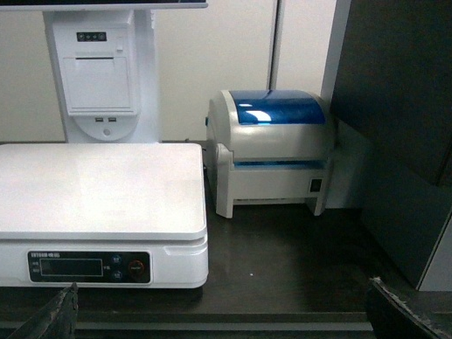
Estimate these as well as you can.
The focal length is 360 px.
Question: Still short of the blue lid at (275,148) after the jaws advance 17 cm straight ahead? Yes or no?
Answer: Yes

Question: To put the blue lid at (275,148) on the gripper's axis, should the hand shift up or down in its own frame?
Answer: down

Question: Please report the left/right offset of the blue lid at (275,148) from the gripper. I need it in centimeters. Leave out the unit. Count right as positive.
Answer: +11.1

